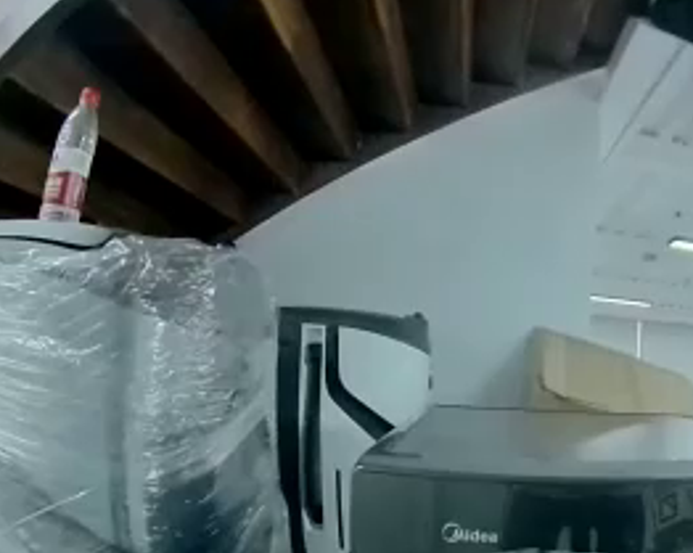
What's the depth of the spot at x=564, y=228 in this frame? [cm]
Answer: 159.8cm
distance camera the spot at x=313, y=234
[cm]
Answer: 183.9cm
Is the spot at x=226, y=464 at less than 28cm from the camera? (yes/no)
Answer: no
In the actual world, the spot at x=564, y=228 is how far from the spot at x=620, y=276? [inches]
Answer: 131.4in
